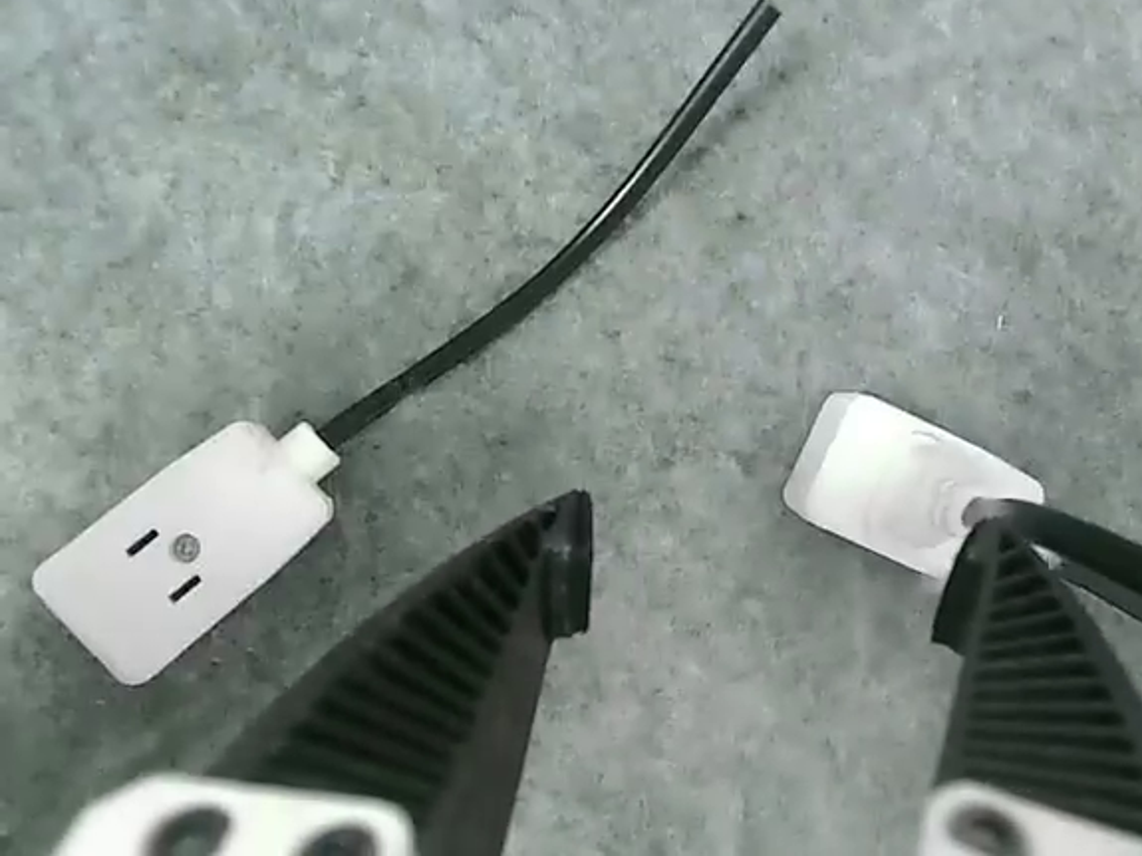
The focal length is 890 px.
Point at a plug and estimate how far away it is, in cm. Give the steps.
Position in the image: (147, 578)
Edge pixels: (150, 479), (245, 598)
Size in pixels = √((245 - 150)² + (598 - 479)²) = 152 px
Real size ≈ 2.9 cm
Depth = focal length × real size / size in pixels = 890 × 2.9 / 152 = 17.0 cm
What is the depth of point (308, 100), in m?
0.193
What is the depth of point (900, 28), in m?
0.208
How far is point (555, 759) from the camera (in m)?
0.200
